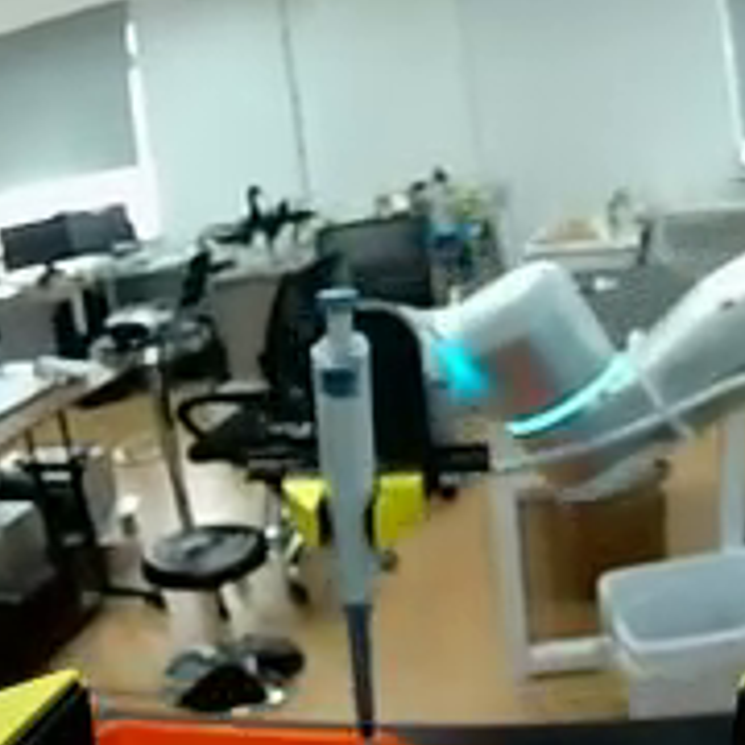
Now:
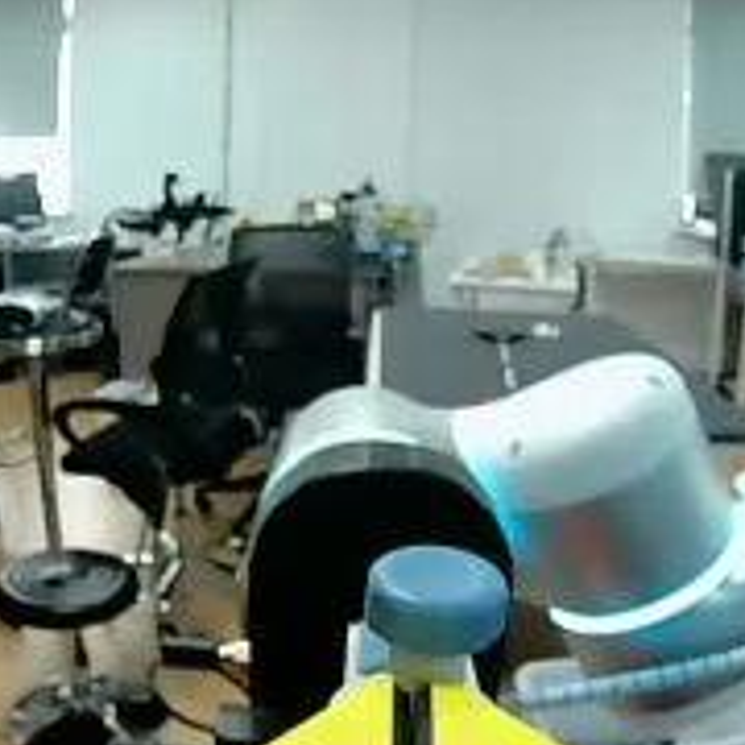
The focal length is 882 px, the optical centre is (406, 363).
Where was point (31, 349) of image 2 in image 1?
[148, 359]
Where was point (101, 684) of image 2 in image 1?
[243, 642]
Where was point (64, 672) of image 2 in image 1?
[208, 638]
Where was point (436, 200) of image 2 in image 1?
[506, 178]
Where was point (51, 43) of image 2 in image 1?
[121, 80]
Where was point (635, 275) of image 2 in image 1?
[699, 223]
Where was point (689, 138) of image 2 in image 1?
[736, 86]
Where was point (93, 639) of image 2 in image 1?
[232, 599]
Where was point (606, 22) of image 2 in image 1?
out of view
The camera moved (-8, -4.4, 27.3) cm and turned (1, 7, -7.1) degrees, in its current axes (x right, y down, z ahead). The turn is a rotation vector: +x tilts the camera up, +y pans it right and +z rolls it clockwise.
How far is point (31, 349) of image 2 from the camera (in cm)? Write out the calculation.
Match in image 1: (148, 359)
Lens distortion: too large to triangulate
Estimated depth ~ 211.1 cm
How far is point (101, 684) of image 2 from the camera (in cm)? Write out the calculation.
Match in image 1: (243, 642)
Lens distortion: too large to triangulate
Estimated depth ~ 183.6 cm
